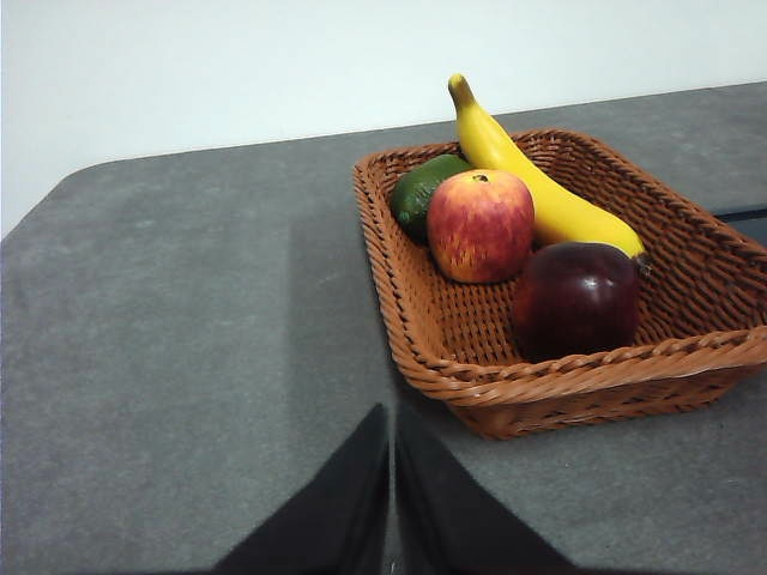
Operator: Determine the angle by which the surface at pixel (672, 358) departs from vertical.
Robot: about 64 degrees
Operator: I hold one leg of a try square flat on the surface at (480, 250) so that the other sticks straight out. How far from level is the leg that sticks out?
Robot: about 5 degrees
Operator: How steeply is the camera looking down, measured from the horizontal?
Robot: about 33 degrees
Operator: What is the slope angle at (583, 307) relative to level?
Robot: about 71 degrees
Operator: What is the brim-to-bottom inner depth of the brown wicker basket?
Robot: about 54 millimeters
